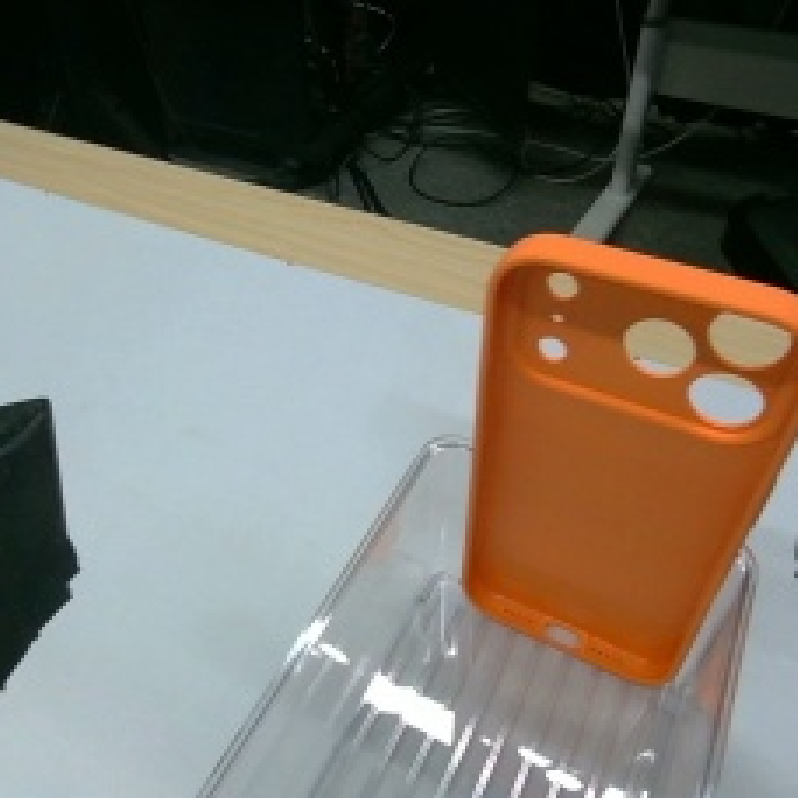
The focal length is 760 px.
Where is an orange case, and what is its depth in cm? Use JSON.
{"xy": [624, 467], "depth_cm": 20.8}
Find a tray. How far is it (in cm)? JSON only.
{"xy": [421, 701], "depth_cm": 25.5}
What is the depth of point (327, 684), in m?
0.222
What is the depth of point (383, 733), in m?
0.248
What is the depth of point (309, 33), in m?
1.575
